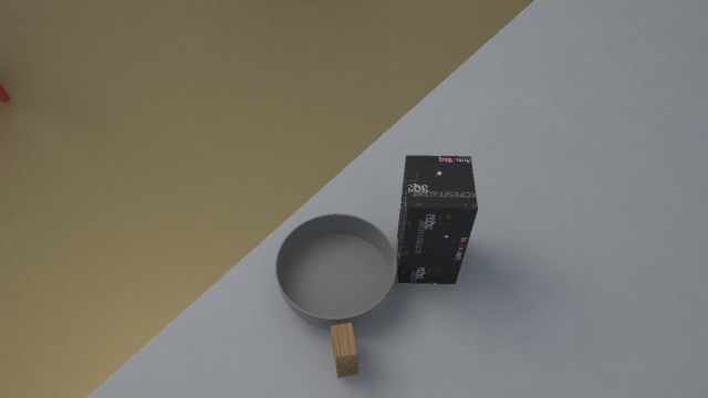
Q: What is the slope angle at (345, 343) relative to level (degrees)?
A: 0°.
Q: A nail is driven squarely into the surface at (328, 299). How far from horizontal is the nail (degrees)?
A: 90°.
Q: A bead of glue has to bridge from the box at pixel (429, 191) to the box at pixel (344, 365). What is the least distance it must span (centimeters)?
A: 8.4 cm.
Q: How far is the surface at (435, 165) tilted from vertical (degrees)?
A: 90°.
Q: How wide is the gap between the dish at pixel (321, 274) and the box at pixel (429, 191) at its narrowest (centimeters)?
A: 0.4 cm.
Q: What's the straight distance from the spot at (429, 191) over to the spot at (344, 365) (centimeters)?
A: 17.7 cm.
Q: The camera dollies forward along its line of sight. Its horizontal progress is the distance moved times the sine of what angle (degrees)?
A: 37°.
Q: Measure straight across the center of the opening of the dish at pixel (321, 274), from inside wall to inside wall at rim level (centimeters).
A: 12.1 cm.
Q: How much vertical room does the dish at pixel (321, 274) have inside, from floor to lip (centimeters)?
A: 3.2 cm.
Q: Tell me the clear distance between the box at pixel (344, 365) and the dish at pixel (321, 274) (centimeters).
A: 1.1 cm.
